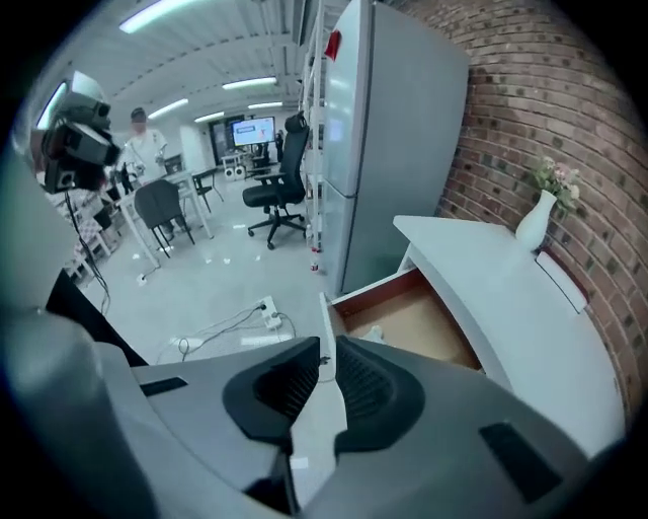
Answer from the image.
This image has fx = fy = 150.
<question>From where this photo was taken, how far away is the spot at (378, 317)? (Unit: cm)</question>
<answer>Maybe 44.2 cm.</answer>
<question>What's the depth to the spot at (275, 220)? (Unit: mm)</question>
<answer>I'd say 1584 mm.</answer>
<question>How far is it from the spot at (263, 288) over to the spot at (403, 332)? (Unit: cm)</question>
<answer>Approximately 102.4 cm.</answer>
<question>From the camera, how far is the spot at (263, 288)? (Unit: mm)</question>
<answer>About 1130 mm from the camera.</answer>
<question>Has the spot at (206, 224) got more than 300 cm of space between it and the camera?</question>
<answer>No</answer>
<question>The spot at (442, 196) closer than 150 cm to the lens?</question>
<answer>Yes</answer>
